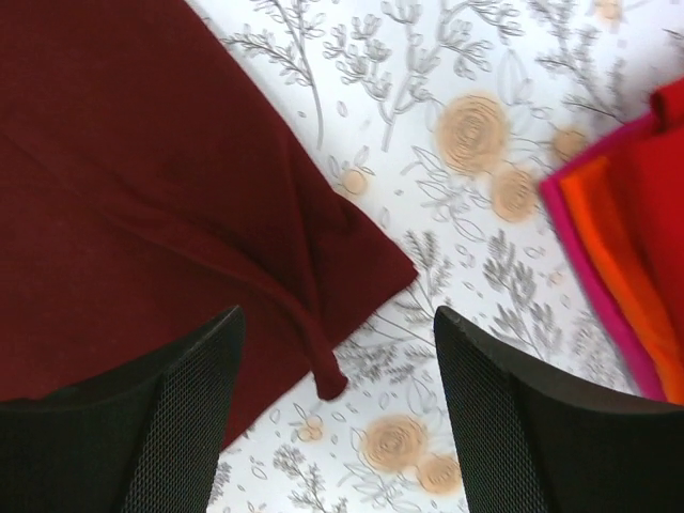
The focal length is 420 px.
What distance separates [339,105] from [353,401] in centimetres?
16.0

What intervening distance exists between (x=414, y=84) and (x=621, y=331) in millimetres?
181

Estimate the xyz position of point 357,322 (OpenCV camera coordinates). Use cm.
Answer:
(0.8, 3.3, 22.6)

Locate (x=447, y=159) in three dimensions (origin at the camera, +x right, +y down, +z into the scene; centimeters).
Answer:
(5.4, -5.2, 21.5)

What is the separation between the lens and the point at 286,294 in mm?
208

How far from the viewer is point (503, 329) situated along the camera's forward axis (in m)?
0.243

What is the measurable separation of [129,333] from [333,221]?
11.8 cm

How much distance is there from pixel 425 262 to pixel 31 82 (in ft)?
0.657

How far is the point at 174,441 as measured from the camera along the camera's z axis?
0.091m

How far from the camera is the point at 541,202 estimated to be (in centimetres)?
22.8

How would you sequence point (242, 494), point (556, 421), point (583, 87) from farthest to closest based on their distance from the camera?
point (242, 494) > point (583, 87) > point (556, 421)

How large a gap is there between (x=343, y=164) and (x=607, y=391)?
0.157m

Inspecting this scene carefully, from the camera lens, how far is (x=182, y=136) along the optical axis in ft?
0.618

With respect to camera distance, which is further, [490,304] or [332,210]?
[490,304]

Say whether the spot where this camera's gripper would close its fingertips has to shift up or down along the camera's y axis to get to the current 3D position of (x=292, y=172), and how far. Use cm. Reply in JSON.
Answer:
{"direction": "up", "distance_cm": 6.1}

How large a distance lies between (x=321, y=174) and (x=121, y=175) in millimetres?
91

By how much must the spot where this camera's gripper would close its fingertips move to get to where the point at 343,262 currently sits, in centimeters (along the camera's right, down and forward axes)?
(0.2, -1.9, 6.5)

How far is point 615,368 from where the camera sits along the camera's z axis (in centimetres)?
26.1

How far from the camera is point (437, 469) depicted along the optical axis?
26.0 centimetres

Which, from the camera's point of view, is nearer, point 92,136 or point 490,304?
point 92,136

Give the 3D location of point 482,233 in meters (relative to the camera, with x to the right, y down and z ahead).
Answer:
(0.076, -0.015, 0.227)

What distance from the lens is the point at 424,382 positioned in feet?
0.801

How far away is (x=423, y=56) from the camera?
0.660 ft

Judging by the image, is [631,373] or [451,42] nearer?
[451,42]

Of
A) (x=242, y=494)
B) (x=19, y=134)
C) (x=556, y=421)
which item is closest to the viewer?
(x=556, y=421)

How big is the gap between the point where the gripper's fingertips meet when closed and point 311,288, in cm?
6.3

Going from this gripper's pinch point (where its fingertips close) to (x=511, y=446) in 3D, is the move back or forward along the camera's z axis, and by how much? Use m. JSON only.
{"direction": "back", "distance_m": 0.065}
